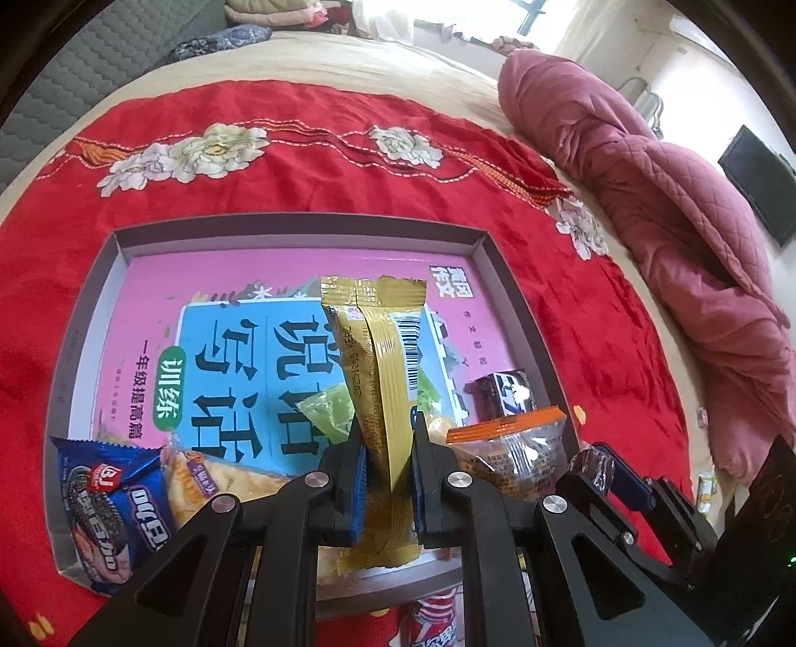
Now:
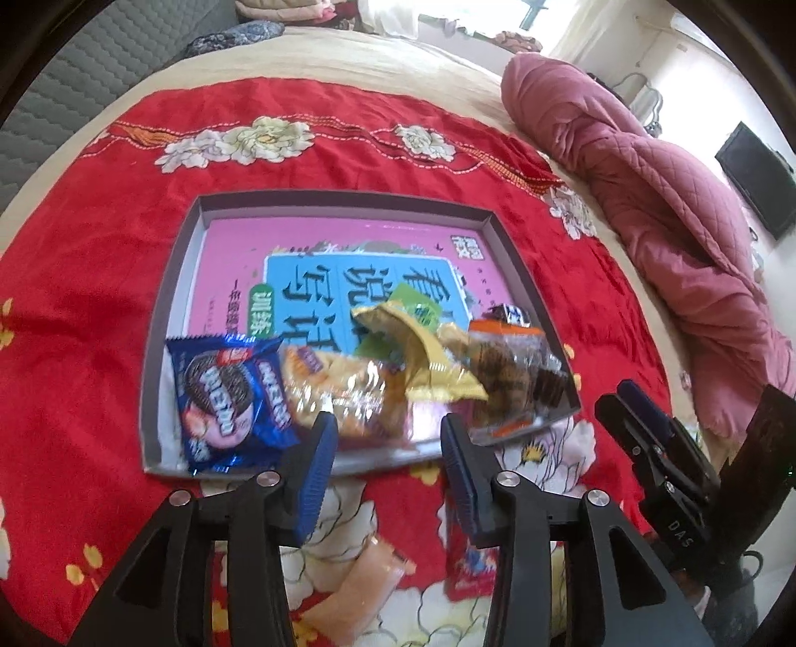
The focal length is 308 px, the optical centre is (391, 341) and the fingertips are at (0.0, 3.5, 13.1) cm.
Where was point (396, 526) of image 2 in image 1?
out of view
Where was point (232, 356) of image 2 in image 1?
[101, 480]
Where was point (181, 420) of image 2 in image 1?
[73, 537]
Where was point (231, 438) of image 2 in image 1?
[116, 575]
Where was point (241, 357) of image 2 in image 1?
[110, 483]
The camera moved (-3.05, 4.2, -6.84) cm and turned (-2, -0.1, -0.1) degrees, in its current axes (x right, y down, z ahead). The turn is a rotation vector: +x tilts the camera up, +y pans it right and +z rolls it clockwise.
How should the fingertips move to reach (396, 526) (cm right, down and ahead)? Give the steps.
Same point in image 1: out of view, so can't triangulate
Depth by eye ~ 16.4 cm
Right of the camera ~ 0.3 cm
Down from the camera ~ 11.4 cm
Offset = (right, down, depth) - fingertips = (0.3, 11.4, 16.4) - (0.0, 3.5, 13.1) = (0.3, 7.9, 3.3) cm
Between the fingers? no
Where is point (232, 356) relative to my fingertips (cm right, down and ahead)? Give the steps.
Same point in image 1: (101, 480)
Lens distortion: too large to triangulate
Depth by eye ~ 13.6 cm
Right of the camera ~ -7.8 cm
Down from the camera ~ 0.8 cm
Offset = (right, down, depth) - fingertips = (-7.8, 0.8, 13.6) - (0.0, 3.5, 13.1) = (-7.8, -2.7, 0.5) cm
Between the fingers? no
